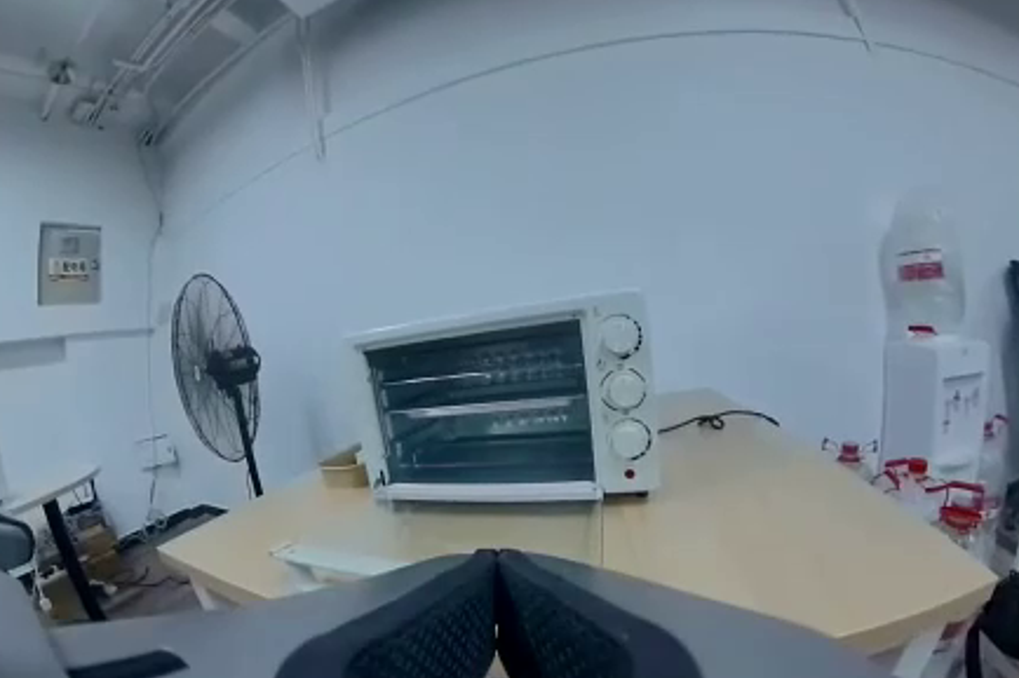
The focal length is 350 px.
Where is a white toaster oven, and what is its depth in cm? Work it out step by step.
Position in the image: (505, 397)
Edges: (494, 316), (522, 501)
Apparent span = sqrt((522 - 494)^2 + (501 - 316)^2) = 187 px
Actual span ≈ 24.9 cm
Distance = focal length * actual span / apparent span = 350 * 24.9 / 187 = 46.6 cm
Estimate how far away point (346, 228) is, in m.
1.52
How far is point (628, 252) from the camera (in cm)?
118.1
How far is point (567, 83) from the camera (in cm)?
116.7
